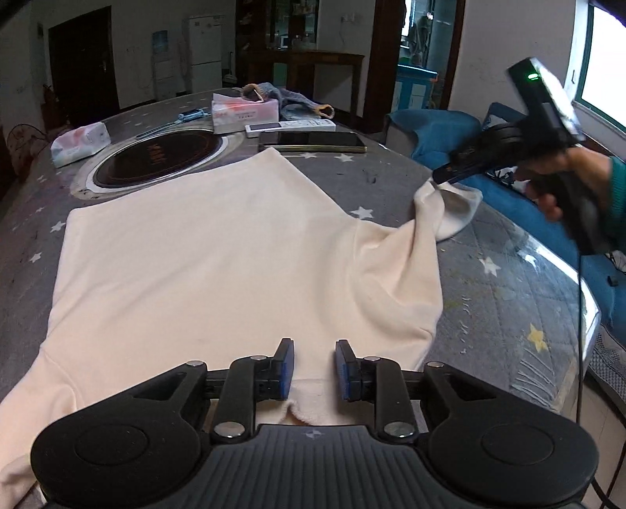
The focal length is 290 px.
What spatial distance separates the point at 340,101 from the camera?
8.413ft

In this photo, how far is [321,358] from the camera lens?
0.523 ft

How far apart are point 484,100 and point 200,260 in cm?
207.1

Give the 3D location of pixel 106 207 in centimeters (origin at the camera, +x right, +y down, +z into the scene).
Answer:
(-24.2, -7.9, 26.7)

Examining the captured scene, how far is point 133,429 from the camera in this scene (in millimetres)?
53

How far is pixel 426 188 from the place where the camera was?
0.988 ft

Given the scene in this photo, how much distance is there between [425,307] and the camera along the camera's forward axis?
188mm

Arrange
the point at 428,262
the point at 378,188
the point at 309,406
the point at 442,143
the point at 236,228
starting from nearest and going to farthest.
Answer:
1. the point at 309,406
2. the point at 428,262
3. the point at 236,228
4. the point at 378,188
5. the point at 442,143

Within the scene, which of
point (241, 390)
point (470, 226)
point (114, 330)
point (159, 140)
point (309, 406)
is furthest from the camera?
point (159, 140)

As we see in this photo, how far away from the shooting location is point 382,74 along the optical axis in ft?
6.947

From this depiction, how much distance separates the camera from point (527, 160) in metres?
0.196

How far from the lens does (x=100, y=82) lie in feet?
8.810

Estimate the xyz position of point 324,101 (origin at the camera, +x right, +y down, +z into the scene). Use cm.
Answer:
(10.3, -189.9, 277.0)

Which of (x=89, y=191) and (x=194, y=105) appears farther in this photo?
(x=194, y=105)

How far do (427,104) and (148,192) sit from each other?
371.3 cm

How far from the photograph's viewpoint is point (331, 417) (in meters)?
0.136

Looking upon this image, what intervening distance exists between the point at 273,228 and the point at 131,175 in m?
0.283

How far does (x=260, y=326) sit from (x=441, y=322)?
0.422 ft

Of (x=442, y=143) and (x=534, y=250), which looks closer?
(x=534, y=250)

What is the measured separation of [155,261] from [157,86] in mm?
4863

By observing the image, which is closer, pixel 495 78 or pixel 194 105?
pixel 194 105

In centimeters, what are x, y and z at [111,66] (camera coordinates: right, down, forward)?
(-304.1, -312.7, 265.0)

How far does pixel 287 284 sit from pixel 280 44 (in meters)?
4.533
